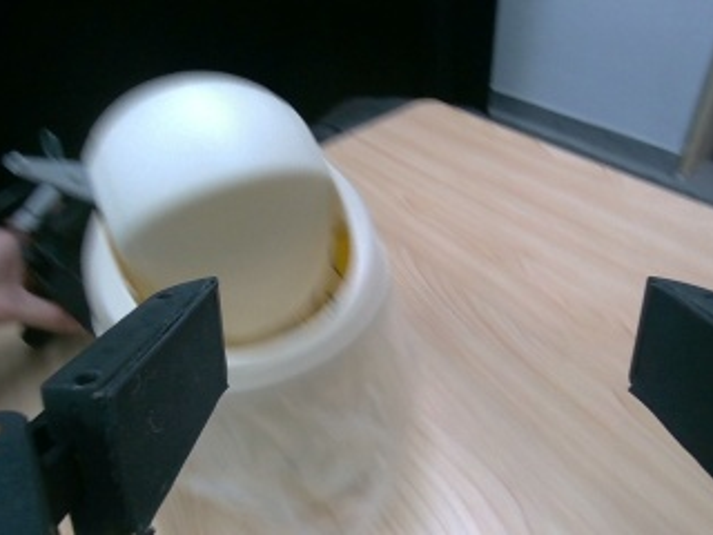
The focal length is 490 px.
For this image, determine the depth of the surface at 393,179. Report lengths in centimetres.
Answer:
approximately 53.0 cm
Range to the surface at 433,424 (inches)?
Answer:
approximately 12.2 in
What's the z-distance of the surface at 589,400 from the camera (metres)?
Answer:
approximately 0.303 m
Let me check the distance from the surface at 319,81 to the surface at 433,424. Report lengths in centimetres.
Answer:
approximately 153.3 cm
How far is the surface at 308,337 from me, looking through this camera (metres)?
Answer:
approximately 0.192 m
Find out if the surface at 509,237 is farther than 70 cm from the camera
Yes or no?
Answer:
no
